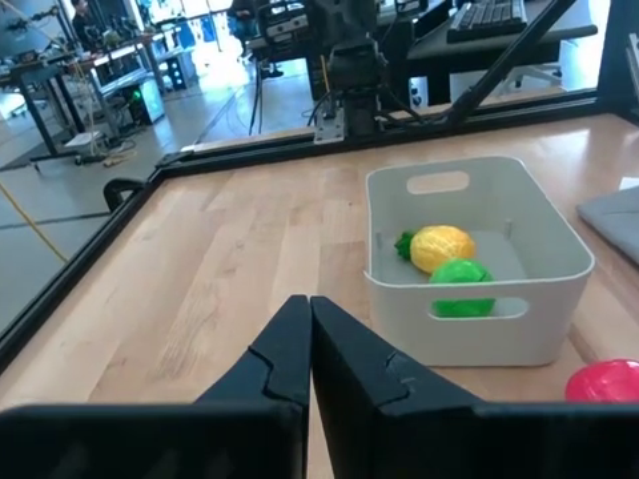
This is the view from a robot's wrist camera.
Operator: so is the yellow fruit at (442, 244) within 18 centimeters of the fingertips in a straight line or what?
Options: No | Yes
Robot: No
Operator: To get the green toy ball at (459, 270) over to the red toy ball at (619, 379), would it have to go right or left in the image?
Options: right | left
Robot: right
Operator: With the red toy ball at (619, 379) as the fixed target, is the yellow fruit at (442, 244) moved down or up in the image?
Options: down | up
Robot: down
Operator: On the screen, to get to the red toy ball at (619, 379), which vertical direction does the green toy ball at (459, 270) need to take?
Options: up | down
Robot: down
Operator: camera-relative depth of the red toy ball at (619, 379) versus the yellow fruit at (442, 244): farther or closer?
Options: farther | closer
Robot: closer
